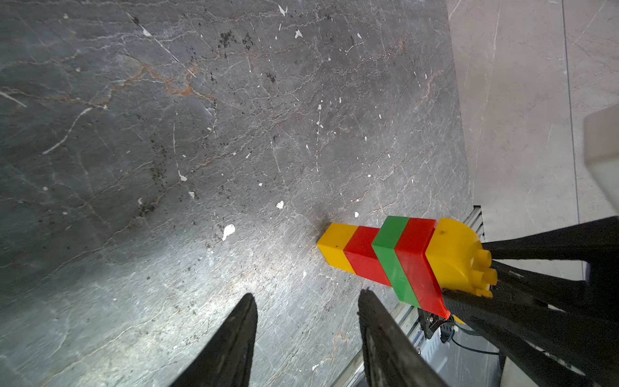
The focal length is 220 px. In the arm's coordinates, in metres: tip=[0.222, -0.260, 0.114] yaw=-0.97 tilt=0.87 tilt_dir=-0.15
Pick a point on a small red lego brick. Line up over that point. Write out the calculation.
Small red lego brick: at (359, 253)
Where the gripper would land: (229, 265)
Error right in the picture ≈ 0.092 m
Error up in the picture ≈ 0.006 m
Picture right, in the arm's axes = (cos(yaw), sin(yaw)) = (cos(-0.97), sin(-0.97)) = (0.565, -0.825)
Picture up, in the arm's axes = (-sin(yaw), cos(yaw)) = (0.825, 0.565)
Move = error right × picture right + error up × picture up = 0.092 × (0.565, -0.825) + 0.006 × (0.825, 0.565) = (0.057, -0.073) m
New position = tip + move = (0.222, -0.260) + (0.057, -0.073) = (0.279, -0.333) m
Distance to move = √(0.057² + (-0.073)²) = 0.093 m
Lined up to begin with (within 0.02 m)? 0.093 ≥ 0.02, so no
